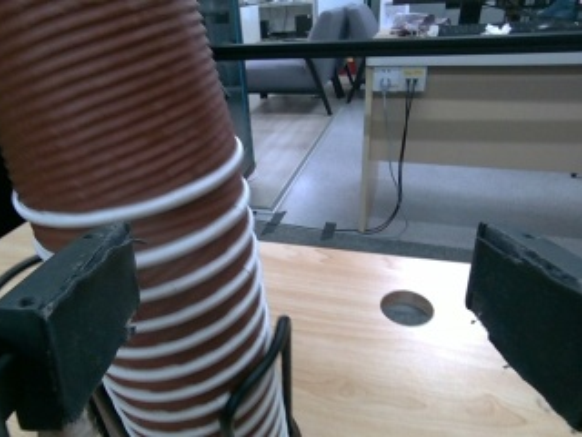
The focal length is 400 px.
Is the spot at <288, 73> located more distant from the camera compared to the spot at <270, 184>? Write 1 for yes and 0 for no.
1

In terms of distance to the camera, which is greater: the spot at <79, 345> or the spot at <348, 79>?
The spot at <348, 79>

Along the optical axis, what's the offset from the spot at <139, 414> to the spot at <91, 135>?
-2.2 inches

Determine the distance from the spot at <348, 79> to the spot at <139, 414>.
147.5 inches

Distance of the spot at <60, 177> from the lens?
4.7 inches

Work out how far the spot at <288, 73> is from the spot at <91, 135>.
122.7 inches

